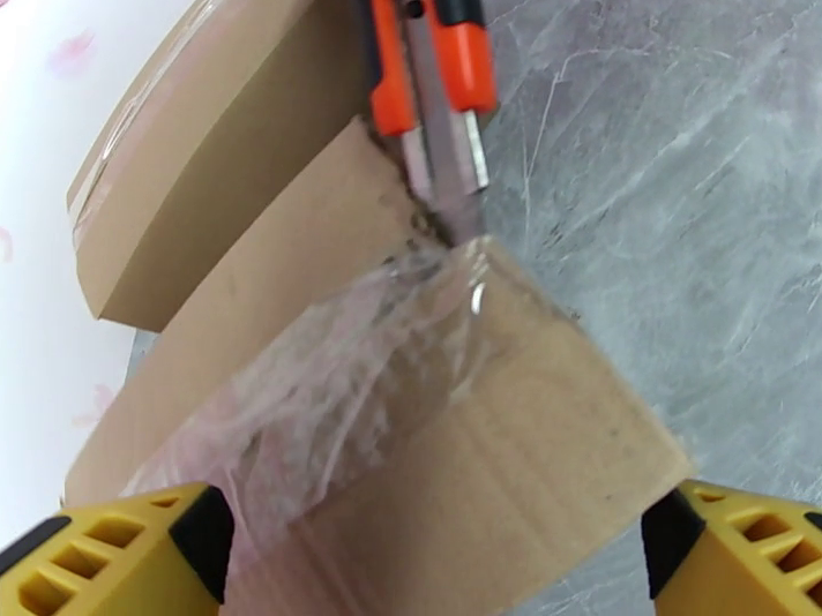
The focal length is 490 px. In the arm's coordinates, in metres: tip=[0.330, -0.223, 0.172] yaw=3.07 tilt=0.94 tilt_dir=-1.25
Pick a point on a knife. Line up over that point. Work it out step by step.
Knife: at (433, 66)
Going straight down, the gripper lands at: (451, 513)
Error right in the picture ≈ 0.005 m, ignoring height (the point only appears left of the landing spot because of the viewpoint)
Error up in the picture ≈ 0.098 m
Picture right, in the arm's axes = (cos(yaw), sin(yaw)) = (cos(3.07), sin(3.07)) = (-0.997, 0.072)
Picture up, in the arm's axes = (-sin(yaw), cos(yaw)) = (-0.072, -0.997)
Move = error right × picture right + error up × picture up = 0.005 × (-0.997, 0.072) + 0.098 × (-0.072, -0.997) = (-0.012, -0.097) m
Target = tip + move = (0.330, -0.223) + (-0.012, -0.097) = (0.318, -0.320) m
Length of the move = √((-0.012)² + (-0.097)²) = 0.098 m
Lined up already (within 0.02 m)? 0.098 ≥ 0.02, so no
